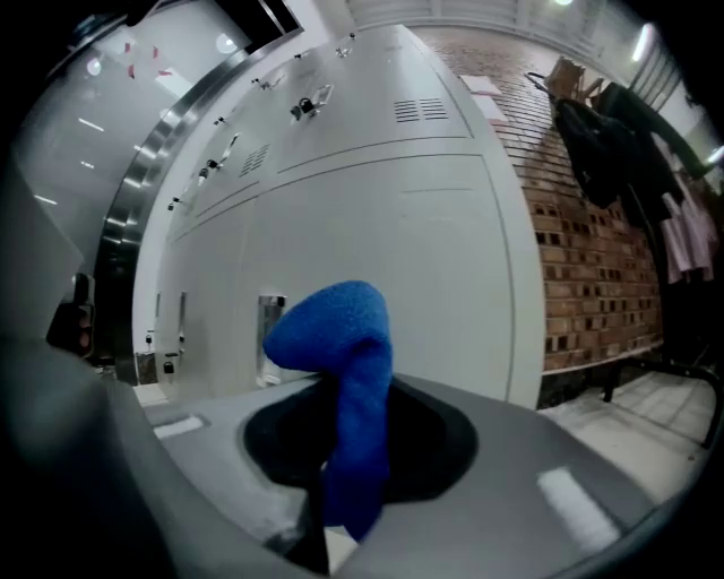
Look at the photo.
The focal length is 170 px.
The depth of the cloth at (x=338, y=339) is 8.5 cm.
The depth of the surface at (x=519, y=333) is 10.2 cm.
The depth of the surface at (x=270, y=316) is 17.2 cm.
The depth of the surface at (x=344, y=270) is 15.3 cm.
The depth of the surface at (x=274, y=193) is 20.2 cm.
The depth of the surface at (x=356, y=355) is 8.3 cm.
